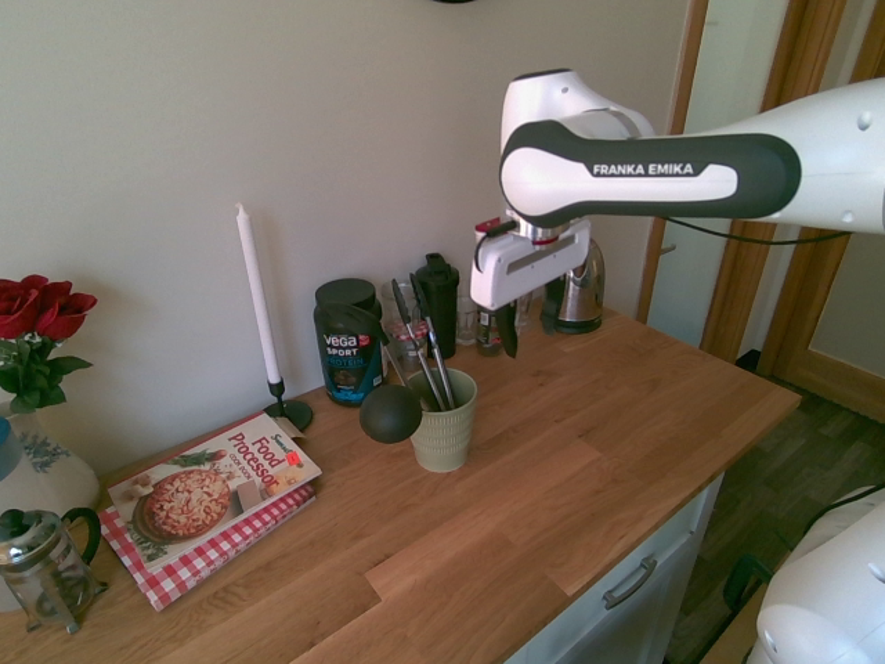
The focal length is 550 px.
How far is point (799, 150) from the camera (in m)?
0.383
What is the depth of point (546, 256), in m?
0.702
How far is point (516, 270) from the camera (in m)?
0.673
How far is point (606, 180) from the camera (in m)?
0.462
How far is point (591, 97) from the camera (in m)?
0.563
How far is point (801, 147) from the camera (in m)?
0.382
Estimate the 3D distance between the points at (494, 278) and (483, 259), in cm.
2.7
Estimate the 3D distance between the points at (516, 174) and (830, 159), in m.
0.241
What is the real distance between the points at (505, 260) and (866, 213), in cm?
34.8
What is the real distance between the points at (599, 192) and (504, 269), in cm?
20.0
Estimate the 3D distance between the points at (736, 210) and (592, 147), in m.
0.126
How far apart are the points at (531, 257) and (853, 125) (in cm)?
36.1
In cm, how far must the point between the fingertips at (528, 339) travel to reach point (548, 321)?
3.9
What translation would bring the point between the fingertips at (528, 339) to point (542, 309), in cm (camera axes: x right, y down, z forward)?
2.1, -4.4, 0.6
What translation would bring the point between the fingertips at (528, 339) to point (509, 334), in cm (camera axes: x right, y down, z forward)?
-3.4, -0.8, -4.8
